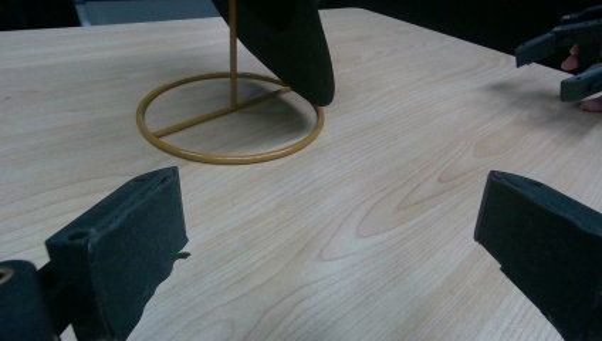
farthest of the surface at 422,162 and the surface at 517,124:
The surface at 517,124
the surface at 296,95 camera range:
31 centimetres
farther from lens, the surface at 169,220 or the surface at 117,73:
The surface at 117,73
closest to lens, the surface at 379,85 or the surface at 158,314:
The surface at 158,314
